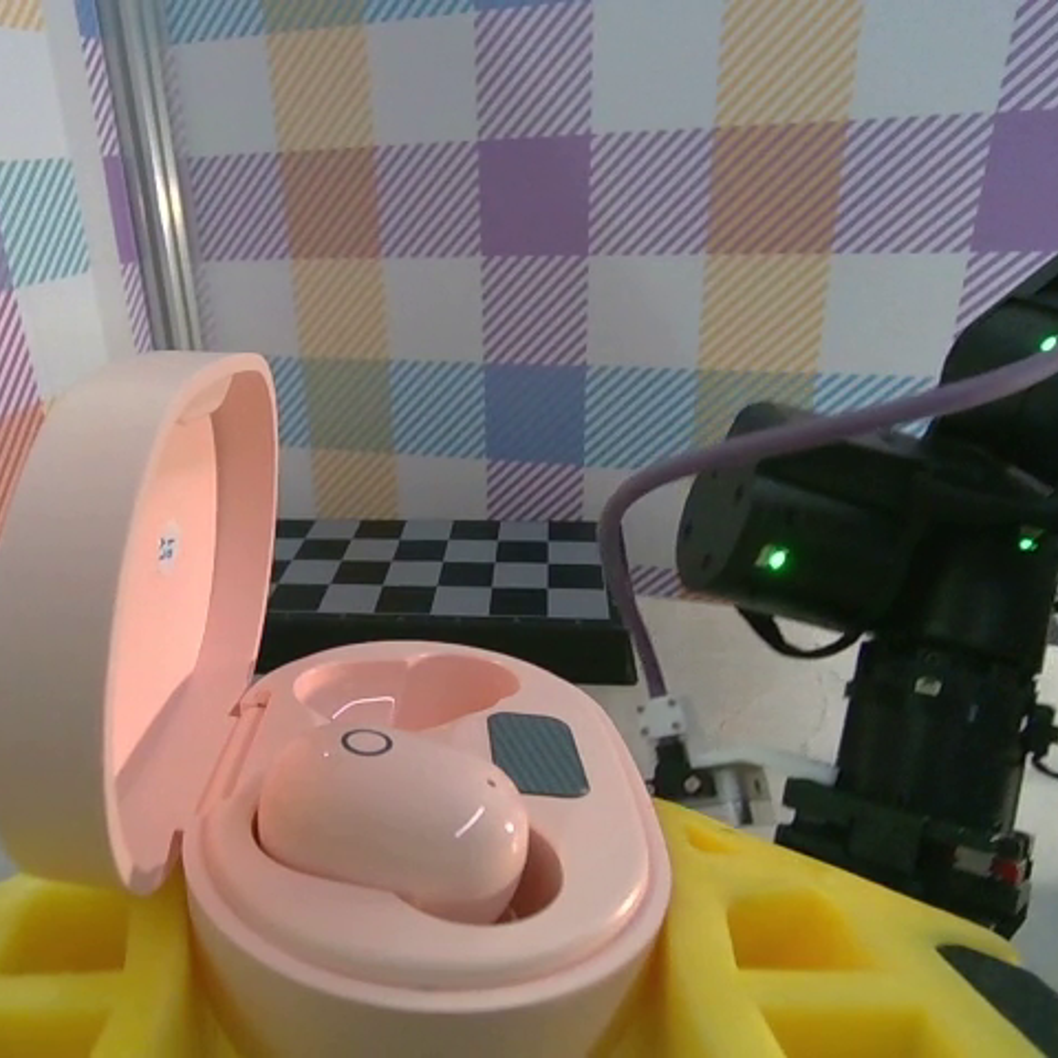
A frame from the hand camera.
Suppose a fan blew on the lid from the side that faces away from the centre of the picture. Which way would it get pushed, left or right?

right

Does the lid lie within pixel columns 0 to width / 2?

yes

